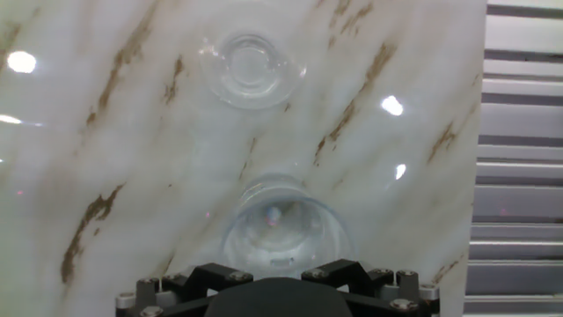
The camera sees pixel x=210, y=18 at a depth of 34 cm.
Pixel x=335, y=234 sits 38 cm from the camera.
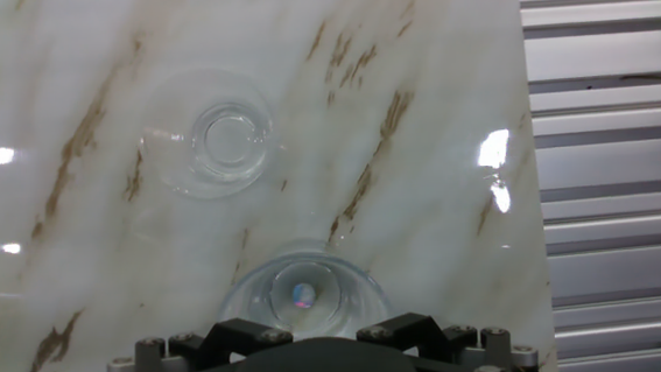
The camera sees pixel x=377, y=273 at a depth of 38 cm.
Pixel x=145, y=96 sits 37 cm from the camera.
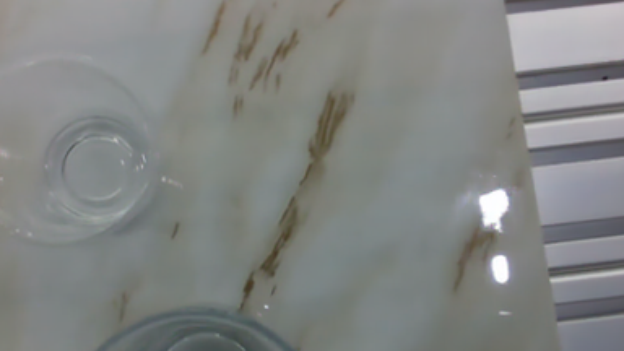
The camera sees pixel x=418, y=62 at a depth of 38 cm.
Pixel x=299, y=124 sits 38 cm from the camera.
